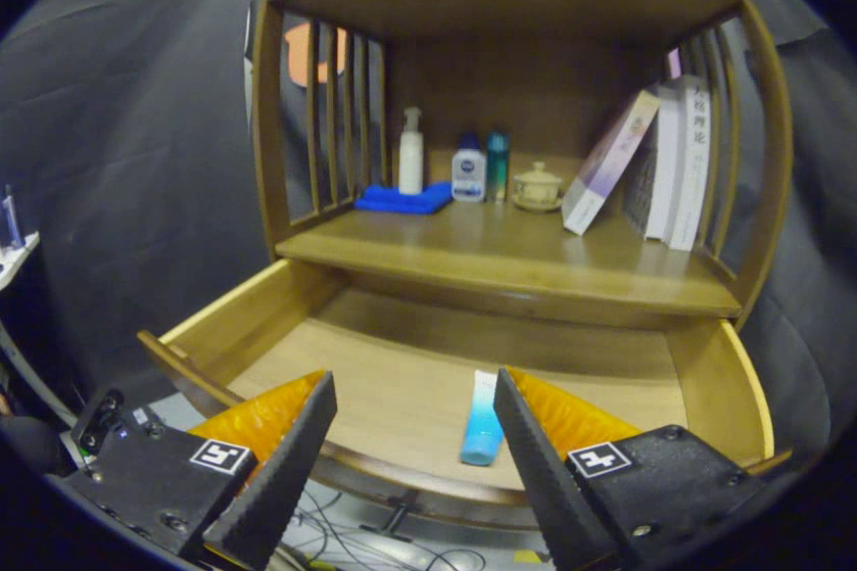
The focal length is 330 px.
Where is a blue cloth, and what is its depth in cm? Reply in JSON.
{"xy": [381, 200], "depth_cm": 53.5}
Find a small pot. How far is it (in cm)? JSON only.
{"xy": [535, 185], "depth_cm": 49.9}
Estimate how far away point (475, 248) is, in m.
0.376
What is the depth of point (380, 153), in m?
0.614
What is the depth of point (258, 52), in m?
0.281
